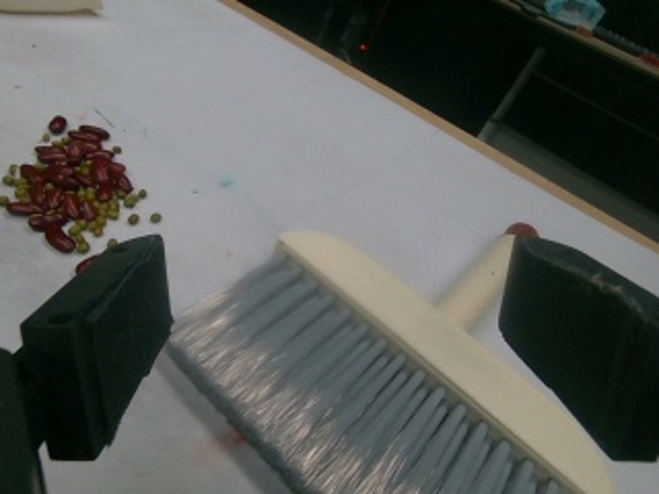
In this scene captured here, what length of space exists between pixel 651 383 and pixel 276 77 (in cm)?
39.7

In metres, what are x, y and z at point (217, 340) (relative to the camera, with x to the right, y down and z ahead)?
(-0.042, 0.035, 0.163)

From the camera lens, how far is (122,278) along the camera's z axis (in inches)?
2.97

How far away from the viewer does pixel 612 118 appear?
1467 millimetres

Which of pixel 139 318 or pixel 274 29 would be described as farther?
pixel 274 29

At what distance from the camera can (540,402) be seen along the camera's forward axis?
18.3 centimetres

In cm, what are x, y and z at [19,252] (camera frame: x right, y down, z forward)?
(-12.6, 0.2, 17.2)

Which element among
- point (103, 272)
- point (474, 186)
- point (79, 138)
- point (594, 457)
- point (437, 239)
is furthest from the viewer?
point (474, 186)

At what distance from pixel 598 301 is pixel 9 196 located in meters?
0.223

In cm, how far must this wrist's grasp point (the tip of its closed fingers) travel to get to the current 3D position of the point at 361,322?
8.1

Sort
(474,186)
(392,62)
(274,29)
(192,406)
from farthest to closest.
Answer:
1. (392,62)
2. (274,29)
3. (474,186)
4. (192,406)

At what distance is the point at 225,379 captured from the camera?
0.152 m

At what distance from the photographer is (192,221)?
0.736 ft

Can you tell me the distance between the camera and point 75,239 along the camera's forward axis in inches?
7.35

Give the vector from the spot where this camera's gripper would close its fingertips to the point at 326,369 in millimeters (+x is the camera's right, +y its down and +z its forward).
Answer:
(-3, 39, 53)

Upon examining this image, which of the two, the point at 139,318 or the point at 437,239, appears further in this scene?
the point at 437,239

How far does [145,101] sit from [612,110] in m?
1.579

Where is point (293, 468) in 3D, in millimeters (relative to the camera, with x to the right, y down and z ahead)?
(-11, 69, 140)

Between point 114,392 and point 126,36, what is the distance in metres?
0.381

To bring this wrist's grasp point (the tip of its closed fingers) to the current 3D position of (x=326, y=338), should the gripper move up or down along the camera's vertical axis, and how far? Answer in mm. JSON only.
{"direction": "down", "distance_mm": 30}

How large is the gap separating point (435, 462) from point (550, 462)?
45mm

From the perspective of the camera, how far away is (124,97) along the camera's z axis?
0.289 m

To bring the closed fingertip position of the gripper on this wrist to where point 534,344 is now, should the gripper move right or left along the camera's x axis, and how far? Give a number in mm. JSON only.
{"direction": "right", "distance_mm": 38}

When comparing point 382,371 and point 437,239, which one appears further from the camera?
point 437,239

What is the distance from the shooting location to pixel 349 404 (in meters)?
0.160

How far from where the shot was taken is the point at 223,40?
436 millimetres

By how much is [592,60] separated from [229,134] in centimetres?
101.0
